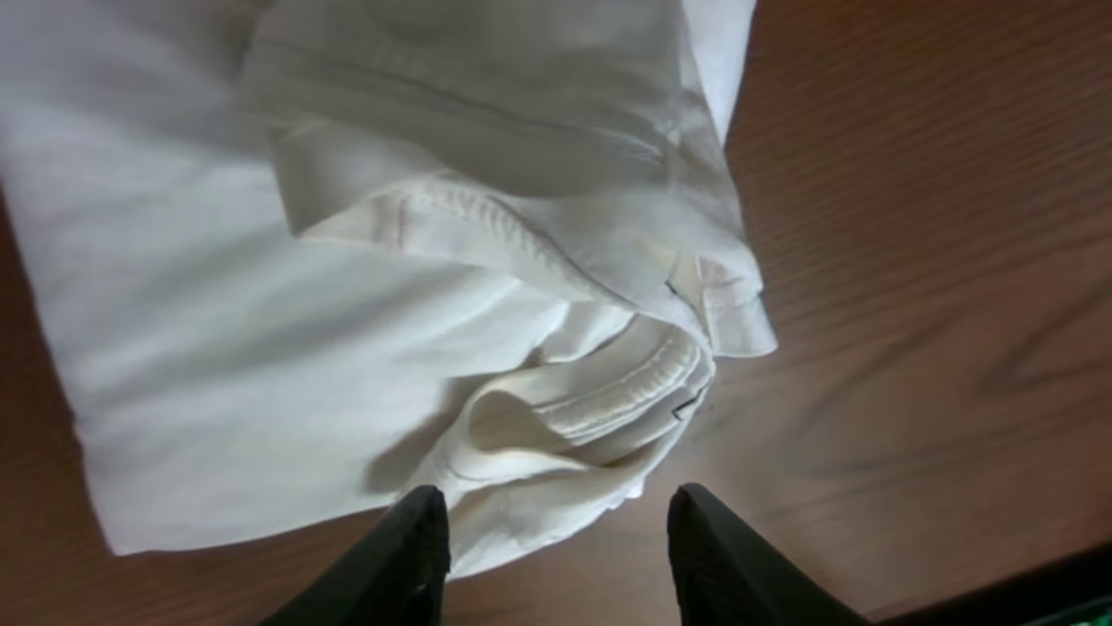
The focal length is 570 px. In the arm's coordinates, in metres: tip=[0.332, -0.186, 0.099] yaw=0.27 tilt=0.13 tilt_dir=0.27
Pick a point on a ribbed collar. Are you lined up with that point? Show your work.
Ribbed collar: pixel (608, 393)
Where the gripper would land: (524, 330)
Gap right in the picture ~ 0.023 m
Gap up in the picture ~ -0.019 m
Picture right, in the arm's axes = (cos(yaw), sin(yaw)) = (cos(0.27), sin(0.27)) = (0.964, 0.267)
Picture up, in the arm's axes = (-sin(yaw), cos(yaw)) = (-0.267, 0.964)
Move = gap right * picture right + gap up * picture up = 0.023 * (0.964, 0.267) + (-0.019) * (-0.267, 0.964) = (0.027, -0.012) m
New position = tip + move = (0.332, -0.186) + (0.027, -0.012) = (0.359, -0.198) m
Distance to move = sqrt(0.027**2 + (-0.012)**2) = 0.030 m
Lined up (within 0.02 m)? 0.030 >= 0.02, so no
